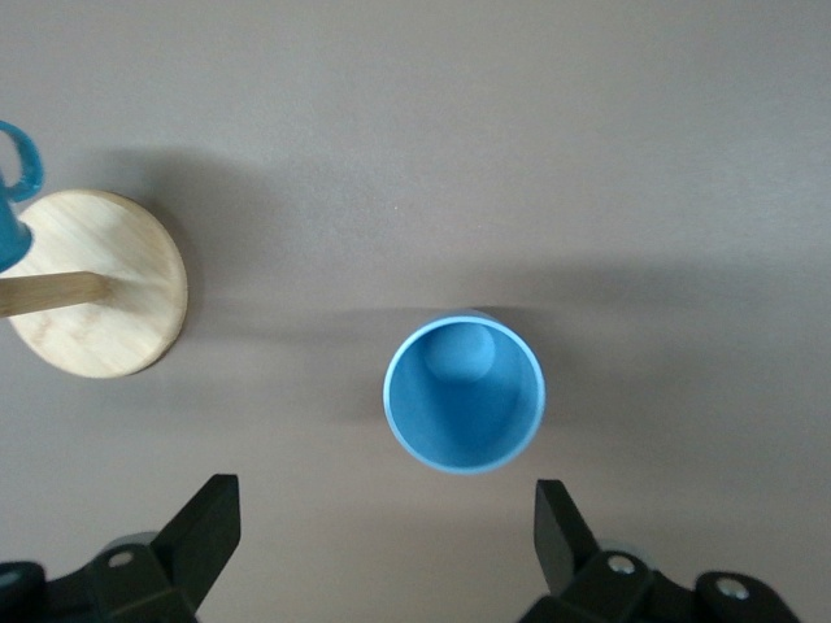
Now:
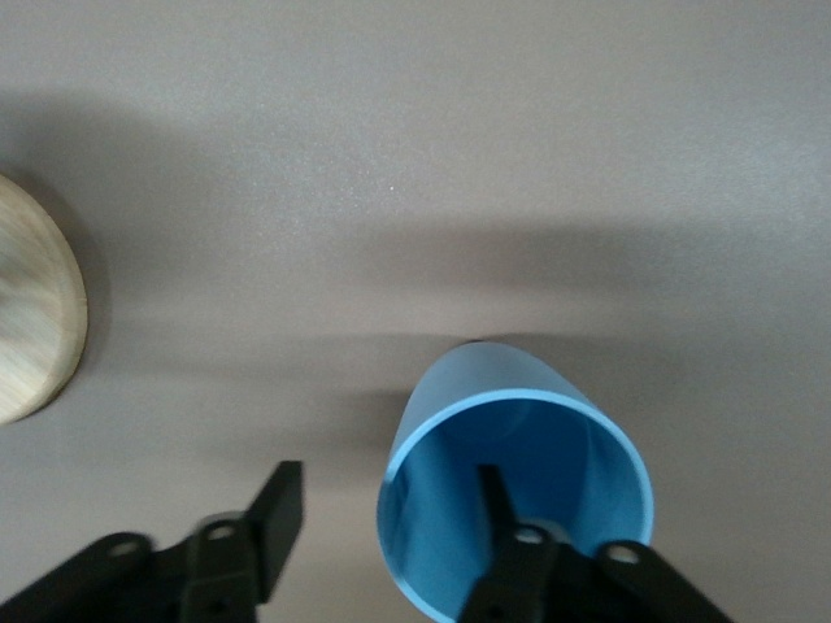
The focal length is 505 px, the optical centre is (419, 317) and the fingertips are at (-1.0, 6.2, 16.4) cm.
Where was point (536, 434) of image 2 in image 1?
[496, 375]
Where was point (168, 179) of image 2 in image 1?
[245, 204]
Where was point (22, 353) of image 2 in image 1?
[145, 323]
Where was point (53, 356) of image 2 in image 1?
[166, 324]
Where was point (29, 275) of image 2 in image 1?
[152, 269]
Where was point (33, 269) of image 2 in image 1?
[155, 264]
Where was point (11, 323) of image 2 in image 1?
[139, 302]
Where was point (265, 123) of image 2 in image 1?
[311, 166]
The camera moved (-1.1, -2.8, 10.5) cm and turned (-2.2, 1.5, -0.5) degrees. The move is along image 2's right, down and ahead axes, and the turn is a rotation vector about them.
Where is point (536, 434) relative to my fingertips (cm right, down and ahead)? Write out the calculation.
In image 1: (496, 375)
Lens distortion: small
Without the rotation = (496, 375) rotated by (2.2, -1.5, 0.5) degrees = (482, 356)
Disparity in y = 356 − 434 = -78 px
Pixels from centre = 356 − 317 = 39 px
Depth = (focal length × move down − pixels from centre × move ahead) ÷ disparity = (505 × (-2.8) − 39 × 10.5) ÷ (-78) = (-1414 − 409.5) ÷ (-78) = -1823.5 ÷ (-78) = 23.4 cm
Right of the camera = (x − centre x) × depth ÷ focal length = (536 − 419) × 23.4 ÷ 505 = 5.4 cm
Down from the camera = (y − centre y) × depth ÷ focal length = (434 − 317) × 23.4 ÷ 505 = 5.4 cm
From the fingertips = (right, down, depth) − fingertips = (5.4, 5.4, 23.4) − (-1.0, 6.2, 16.4) = (6.4, -0.8, 7.0) cm
Between the fingers? no
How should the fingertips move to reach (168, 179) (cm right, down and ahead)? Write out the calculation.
In image 1: (245, 204)
Lens distortion: small
Without the rotation = (245, 204) rotated by (2.2, -1.5, 0.5) degrees = (229, 181)
Disparity in x = 229 − 168 = 61 px
Pixels from centre = 229 − 419 = -190 px
Depth = (focal length × move right − pixels from centre × move ahead) ÷ disparity = (505 × (-1.1) − (-190) × 10.5) ÷ 61 = (-555.5 − (-1995)) ÷ 61 = 1439.5 ÷ 61 = 23.6 cm
Right of the camera ≈ -11.9 cm
Down from the camera ≈ -6.5 cm
From the fingertips = (right, down, depth) − fingertips = (-11.9, -6.5, 23.6) − (-1.0, 6.2, 16.4) = (-10.9, -12.7, 7.2) cm
Between the fingers? no
